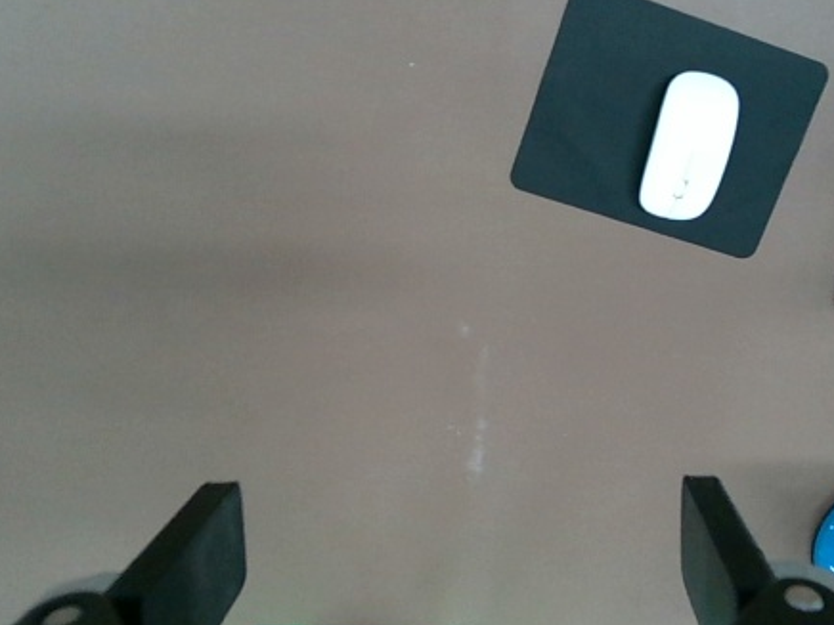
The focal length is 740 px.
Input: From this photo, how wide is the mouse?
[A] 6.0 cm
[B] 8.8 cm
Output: A
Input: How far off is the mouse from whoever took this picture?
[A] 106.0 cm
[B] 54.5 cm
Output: B
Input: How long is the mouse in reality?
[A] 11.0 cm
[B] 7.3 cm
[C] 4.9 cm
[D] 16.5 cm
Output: A
